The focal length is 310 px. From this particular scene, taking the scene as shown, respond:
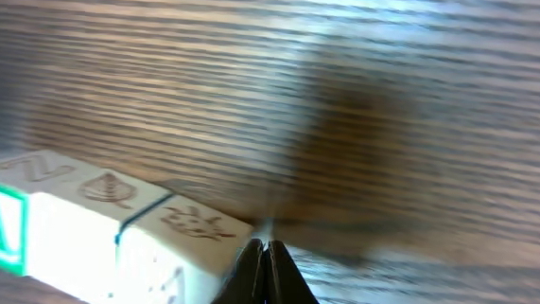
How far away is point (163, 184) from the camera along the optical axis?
11.3cm

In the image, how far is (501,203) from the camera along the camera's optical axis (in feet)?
0.288

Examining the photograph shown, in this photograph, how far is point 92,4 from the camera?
0.105m

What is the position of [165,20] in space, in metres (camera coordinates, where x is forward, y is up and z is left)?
(0.100, 0.044, 0.035)

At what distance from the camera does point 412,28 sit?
84 millimetres

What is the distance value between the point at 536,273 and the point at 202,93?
0.113 meters

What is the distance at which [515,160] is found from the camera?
0.085m

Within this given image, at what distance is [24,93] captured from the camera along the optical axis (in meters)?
0.120

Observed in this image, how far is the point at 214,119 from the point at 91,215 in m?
0.046

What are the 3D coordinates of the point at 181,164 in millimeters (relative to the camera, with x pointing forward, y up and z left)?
(110, -4, 32)

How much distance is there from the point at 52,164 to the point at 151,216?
0.167ft

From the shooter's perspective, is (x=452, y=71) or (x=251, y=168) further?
(x=251, y=168)

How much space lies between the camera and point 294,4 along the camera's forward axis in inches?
3.52

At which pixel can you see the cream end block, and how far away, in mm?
(186, 235), 90 mm

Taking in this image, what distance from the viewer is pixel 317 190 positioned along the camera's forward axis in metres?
0.100

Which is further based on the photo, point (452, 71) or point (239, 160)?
point (239, 160)

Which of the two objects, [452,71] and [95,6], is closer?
[452,71]
